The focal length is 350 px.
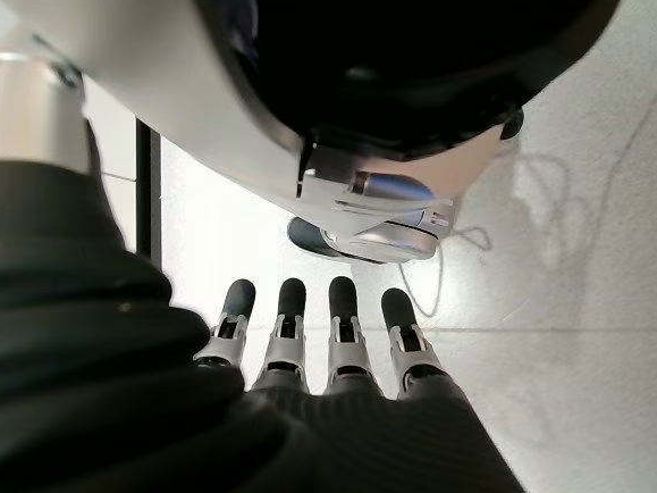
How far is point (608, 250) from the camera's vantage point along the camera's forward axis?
520mm

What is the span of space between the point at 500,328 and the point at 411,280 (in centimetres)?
13.6

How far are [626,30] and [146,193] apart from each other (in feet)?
2.630

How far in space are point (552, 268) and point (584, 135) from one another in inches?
7.71

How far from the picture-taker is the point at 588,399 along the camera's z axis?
20.34 inches

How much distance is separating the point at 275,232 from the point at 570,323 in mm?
450

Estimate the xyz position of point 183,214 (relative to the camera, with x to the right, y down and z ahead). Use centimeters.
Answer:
(-26.8, -5.9, 63.3)

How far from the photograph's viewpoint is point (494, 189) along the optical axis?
0.548 metres

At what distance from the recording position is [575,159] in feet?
1.739

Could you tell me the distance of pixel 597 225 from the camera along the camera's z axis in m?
0.523

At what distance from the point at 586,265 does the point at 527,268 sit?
7.1 cm

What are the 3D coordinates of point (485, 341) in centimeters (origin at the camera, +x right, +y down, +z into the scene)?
(22.3, 13.5, 54.4)

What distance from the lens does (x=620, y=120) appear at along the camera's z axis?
0.525 m

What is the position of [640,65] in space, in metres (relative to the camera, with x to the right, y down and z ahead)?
(0.441, -0.259, 0.524)

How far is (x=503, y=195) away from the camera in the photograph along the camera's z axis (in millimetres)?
546

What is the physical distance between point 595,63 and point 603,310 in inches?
13.92

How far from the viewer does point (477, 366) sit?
0.544 meters

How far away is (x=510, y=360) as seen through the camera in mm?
537
